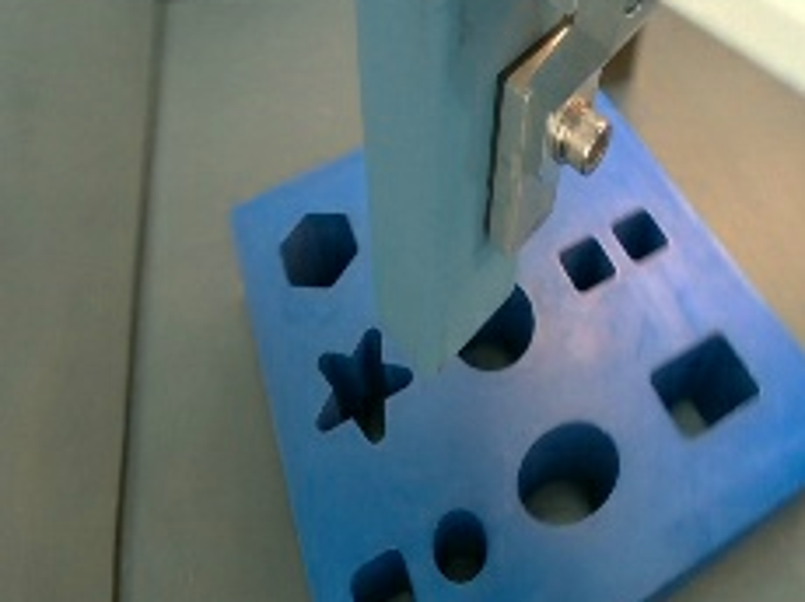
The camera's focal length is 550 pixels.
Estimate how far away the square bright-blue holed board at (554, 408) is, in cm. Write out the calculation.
True size ≈ 23.6 cm
Edges: (285, 468), (801, 353)
Size in the image = √((801 − 285)² + (468 − 353)²) = 529 px
Depth = focal length × true size ÷ size in the image = 550 × 23.6 ÷ 529 = 24.5 cm
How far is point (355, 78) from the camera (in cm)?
44.2
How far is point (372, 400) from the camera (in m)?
0.288
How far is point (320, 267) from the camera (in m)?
0.328
